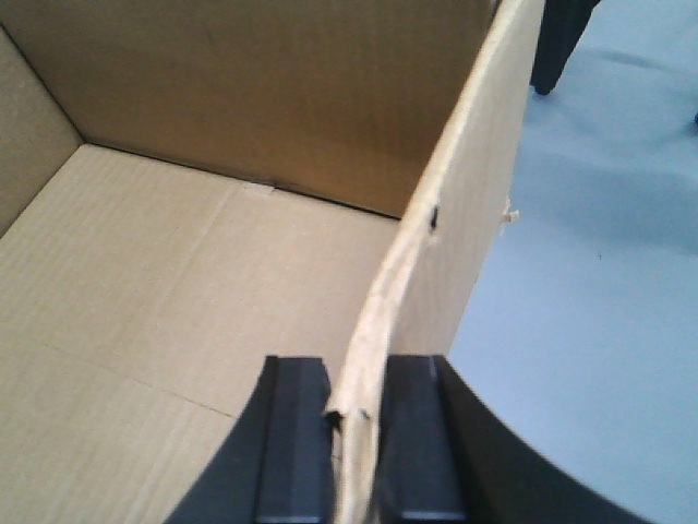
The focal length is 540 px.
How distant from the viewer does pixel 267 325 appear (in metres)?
0.307

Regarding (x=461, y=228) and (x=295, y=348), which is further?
(x=295, y=348)

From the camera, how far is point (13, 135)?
36.3 centimetres

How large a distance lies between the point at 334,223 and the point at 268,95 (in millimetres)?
92

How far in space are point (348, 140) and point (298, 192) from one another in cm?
7.1

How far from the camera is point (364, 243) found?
0.345m

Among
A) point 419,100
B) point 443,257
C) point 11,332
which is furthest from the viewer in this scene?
point 11,332

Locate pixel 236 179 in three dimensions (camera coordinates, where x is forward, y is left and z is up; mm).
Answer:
(369, 78, 44)

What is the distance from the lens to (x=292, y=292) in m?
0.324

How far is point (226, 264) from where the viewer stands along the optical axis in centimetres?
33.3

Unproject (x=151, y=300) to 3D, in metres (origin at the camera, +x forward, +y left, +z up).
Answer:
(0.320, 0.118, -0.034)

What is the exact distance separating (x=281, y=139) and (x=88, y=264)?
15.1 centimetres

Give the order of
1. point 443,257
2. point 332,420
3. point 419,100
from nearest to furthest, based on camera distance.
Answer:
point 332,420 → point 443,257 → point 419,100

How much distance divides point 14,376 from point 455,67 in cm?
29.8

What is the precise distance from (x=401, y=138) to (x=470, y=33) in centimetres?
7.8

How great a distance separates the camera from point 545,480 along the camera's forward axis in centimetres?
7.0

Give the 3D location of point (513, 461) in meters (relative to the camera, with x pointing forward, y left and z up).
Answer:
(0.074, -0.022, -0.030)

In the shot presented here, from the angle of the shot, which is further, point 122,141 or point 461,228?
point 122,141

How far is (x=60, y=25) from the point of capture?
0.315m

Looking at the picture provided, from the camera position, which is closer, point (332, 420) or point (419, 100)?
point (332, 420)

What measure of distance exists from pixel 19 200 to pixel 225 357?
7.66 inches

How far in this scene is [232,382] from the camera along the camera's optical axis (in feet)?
0.982

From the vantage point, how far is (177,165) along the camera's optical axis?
0.379m
